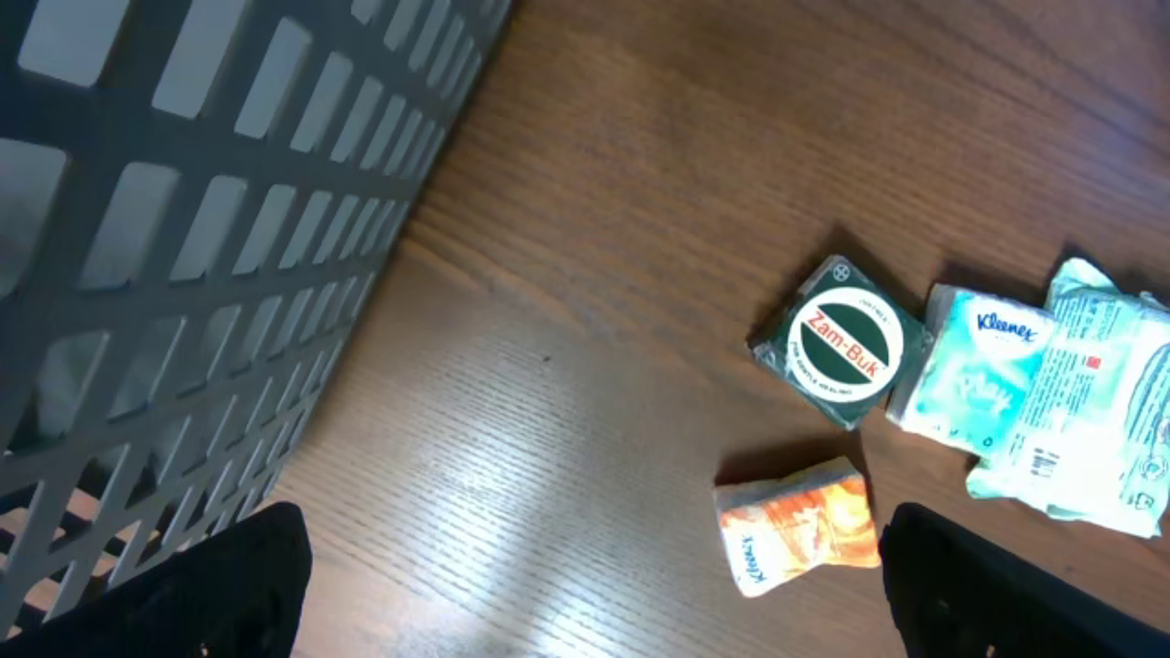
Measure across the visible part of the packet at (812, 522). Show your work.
Real size ≈ 7.3 cm
Endpoints: (724, 544), (869, 509)
Apparent size = √((869 - 724)² + (544 - 509)²) = 149 px
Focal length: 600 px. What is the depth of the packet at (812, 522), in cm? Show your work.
Distance from the camera = focal length × real size / apparent size = 600 × 7.3 / 149 = 29.4 cm
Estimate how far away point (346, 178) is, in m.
0.204
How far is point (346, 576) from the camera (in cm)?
34.5
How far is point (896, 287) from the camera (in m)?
0.306
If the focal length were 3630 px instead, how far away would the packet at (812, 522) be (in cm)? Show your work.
Distance from the camera = focal length × real size / apparent size = 3630 × 7.3 / 149 = 177.8 cm
